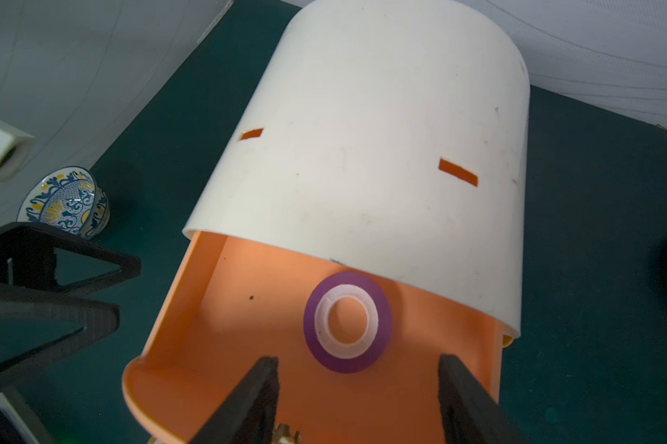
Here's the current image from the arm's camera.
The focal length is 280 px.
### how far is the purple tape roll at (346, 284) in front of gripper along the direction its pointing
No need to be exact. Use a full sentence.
The fingertips would draw level with the purple tape roll at (346, 284) after a forward move of 8 cm.

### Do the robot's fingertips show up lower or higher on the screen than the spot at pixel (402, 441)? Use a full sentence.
In the 2D image, the robot's fingertips appear higher than the spot at pixel (402, 441).

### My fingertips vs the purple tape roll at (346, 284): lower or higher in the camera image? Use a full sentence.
The fingertips are lower in the camera image.

